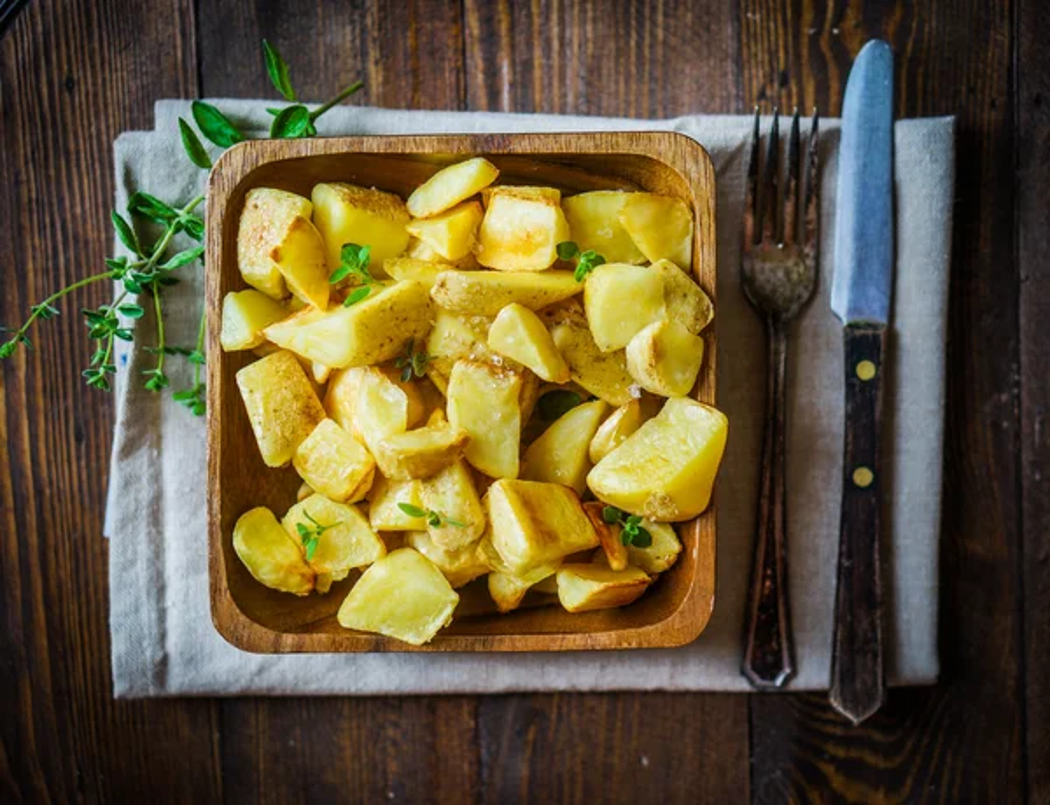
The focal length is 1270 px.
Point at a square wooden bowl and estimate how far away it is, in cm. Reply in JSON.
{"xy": [280, 485], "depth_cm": 43.1}
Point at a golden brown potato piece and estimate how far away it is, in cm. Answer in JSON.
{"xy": [501, 289], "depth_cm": 39.1}
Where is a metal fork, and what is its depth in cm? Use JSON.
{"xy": [777, 308], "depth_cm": 44.9}
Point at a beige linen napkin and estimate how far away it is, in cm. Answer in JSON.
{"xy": [814, 452], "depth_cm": 45.7}
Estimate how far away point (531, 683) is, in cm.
46.5
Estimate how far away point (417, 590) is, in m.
0.401
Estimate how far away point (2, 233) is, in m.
0.474
